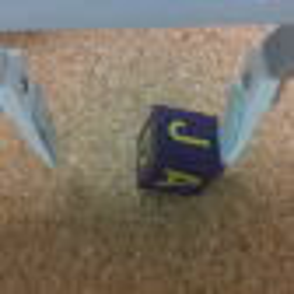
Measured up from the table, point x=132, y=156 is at 0.0 cm.
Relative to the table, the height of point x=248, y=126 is 5.8 cm.
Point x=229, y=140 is 4.3 cm above the table.
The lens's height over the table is 18.9 cm.
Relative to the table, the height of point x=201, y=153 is 2.7 cm.
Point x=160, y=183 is 1.7 cm above the table.
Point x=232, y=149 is 4.0 cm above the table.
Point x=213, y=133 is 2.6 cm above the table.
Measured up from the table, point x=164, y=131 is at 3.2 cm.
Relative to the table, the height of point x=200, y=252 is 0.0 cm.
